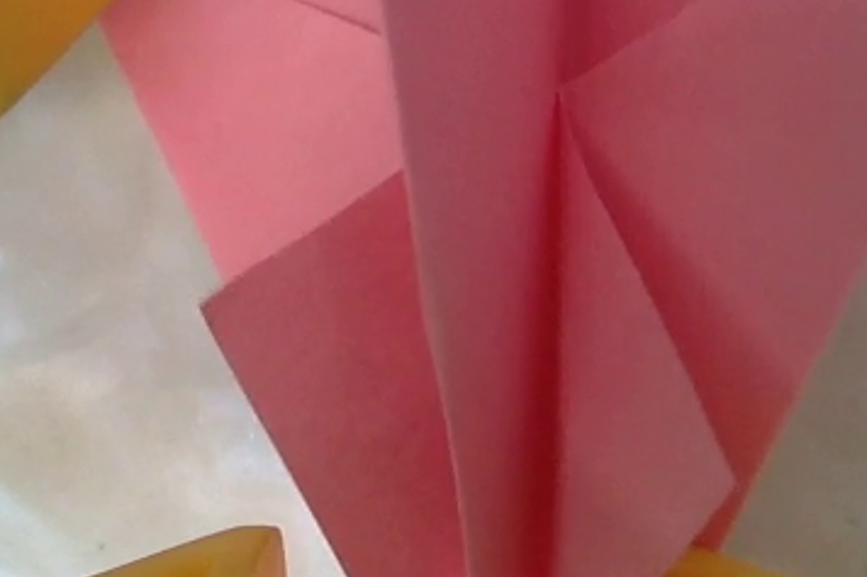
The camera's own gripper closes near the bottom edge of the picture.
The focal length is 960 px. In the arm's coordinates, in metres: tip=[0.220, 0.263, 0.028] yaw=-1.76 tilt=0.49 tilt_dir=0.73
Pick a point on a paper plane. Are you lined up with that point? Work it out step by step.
Paper plane: at (722, 103)
Spot straight below the gripper: (436, 571)
Offset right in the image ≈ 0.023 m
Offset up in the image ≈ 0.045 m
Image right, in the arm's axes = (cos(yaw), sin(yaw)) = (cos(-1.76), sin(-1.76)) = (-0.188, -0.982)
Image up, in the arm's axes = (-sin(yaw), cos(yaw)) = (0.982, -0.188)
Move = offset right * image right + offset up * image up = 0.023 * (-0.188, -0.982) + 0.045 * (0.982, -0.188) = (0.040, -0.031) m
New position = tip + move = (0.220, 0.263) + (0.040, -0.031) = (0.260, 0.232) m
Length of the move = sqrt(0.040^2 + (-0.031)^2) = 0.051 m
Lined up (within 0.02 m)? 0.051 >= 0.02, so no
